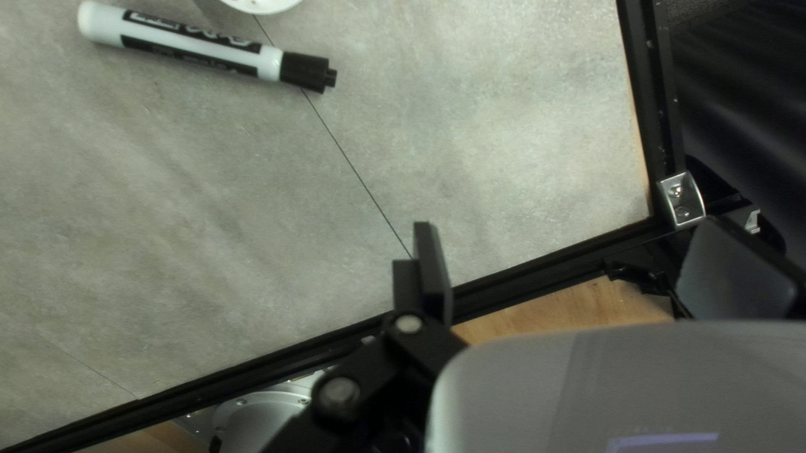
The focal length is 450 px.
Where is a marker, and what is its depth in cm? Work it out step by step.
Location: (197, 46)
Edge pixels: (202, 64), (210, 31)
Apparent size = sqrt((210 - 202)^2 + (64 - 31)^2) = 34 px
Real size: about 1.5 cm
Depth = focal length * real size / apparent size = 450 * 1.5 / 34 = 19.9 cm
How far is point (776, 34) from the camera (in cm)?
35.7
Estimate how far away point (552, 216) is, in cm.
29.5
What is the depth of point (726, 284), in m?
0.13
